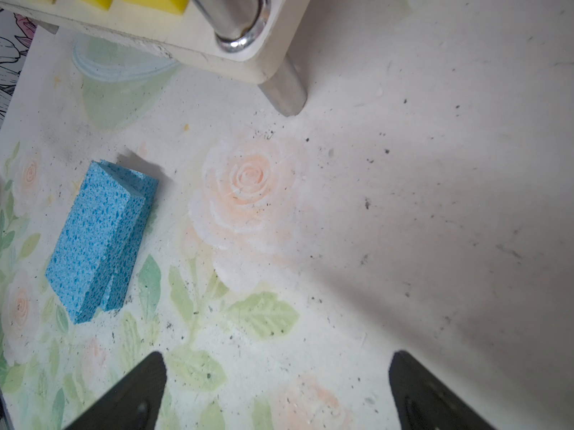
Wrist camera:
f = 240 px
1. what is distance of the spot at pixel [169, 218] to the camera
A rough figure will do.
In camera coordinates, the spot at pixel [169, 218] has a depth of 21 cm.
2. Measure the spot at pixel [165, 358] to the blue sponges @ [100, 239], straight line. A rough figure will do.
Going straight from the spot at pixel [165, 358] to the blue sponges @ [100, 239] covers 11 cm.
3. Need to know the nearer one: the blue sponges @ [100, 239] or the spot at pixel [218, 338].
Comparing the blue sponges @ [100, 239] and the spot at pixel [218, 338], the smaller distance from the camera belongs to the spot at pixel [218, 338].
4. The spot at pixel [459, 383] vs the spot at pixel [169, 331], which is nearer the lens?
Depth-wise, of the spot at pixel [459, 383] and the spot at pixel [169, 331], the nearer is the spot at pixel [459, 383].
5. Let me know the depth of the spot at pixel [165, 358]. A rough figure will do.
The camera is separated from the spot at pixel [165, 358] by 19 cm.
